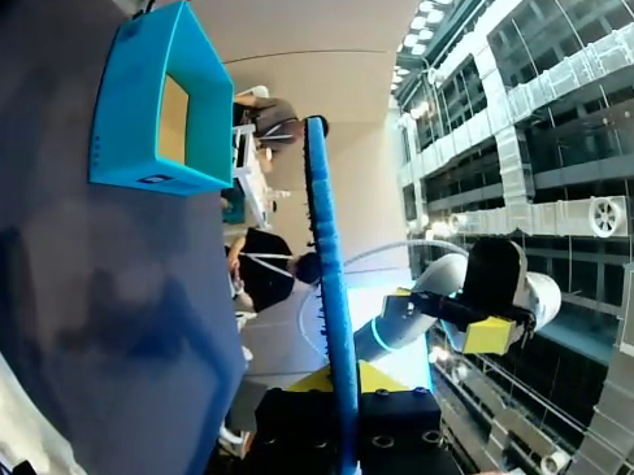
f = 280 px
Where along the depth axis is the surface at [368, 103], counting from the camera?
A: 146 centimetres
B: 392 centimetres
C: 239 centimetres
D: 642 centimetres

C

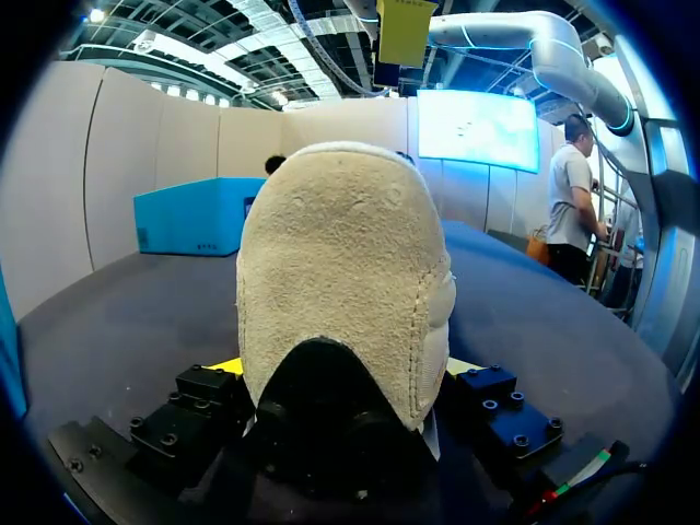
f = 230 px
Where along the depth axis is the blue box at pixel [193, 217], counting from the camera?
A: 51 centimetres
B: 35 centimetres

B

